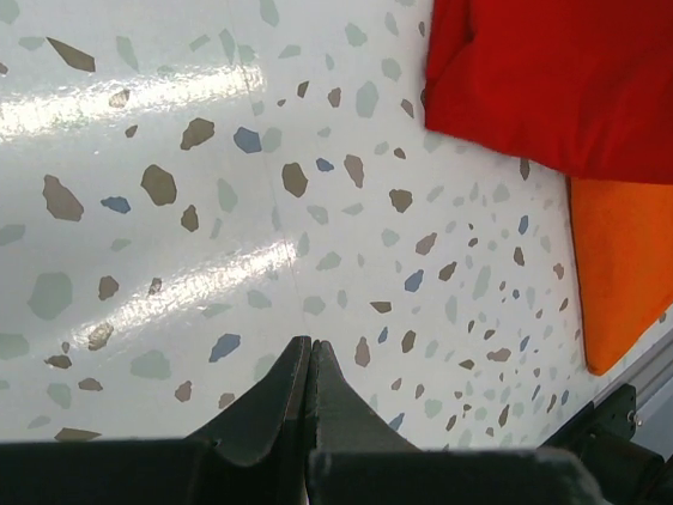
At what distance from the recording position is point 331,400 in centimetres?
9.2

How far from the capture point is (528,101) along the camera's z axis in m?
0.299

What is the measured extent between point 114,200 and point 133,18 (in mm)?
78

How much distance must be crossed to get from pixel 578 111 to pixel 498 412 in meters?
0.246

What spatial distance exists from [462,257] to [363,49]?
15.8 cm

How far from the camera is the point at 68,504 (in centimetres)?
3.0

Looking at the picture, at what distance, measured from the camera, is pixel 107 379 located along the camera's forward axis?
214mm

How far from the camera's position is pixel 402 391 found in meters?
0.324

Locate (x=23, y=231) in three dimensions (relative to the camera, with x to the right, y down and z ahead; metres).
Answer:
(-0.127, -0.008, 0.189)

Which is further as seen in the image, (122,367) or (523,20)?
(523,20)

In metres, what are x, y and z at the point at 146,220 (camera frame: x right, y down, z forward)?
(-0.087, -0.014, 0.215)

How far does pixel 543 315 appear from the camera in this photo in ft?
1.338

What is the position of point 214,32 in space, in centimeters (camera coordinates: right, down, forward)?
(-5.7, -10.2, 22.0)

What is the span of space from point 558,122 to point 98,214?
0.275 meters

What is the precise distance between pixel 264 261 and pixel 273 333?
0.042 m

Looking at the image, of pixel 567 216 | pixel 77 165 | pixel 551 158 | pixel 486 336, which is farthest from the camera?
pixel 567 216

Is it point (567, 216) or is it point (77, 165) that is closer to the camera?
point (77, 165)

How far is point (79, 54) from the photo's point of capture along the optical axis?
0.629 feet

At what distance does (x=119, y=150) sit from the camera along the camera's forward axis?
20.4 cm

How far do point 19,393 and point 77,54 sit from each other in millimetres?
144

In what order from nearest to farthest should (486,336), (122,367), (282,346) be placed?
(122,367), (282,346), (486,336)

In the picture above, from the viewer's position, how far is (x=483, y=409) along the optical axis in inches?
14.90

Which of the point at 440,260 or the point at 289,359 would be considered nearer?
the point at 289,359
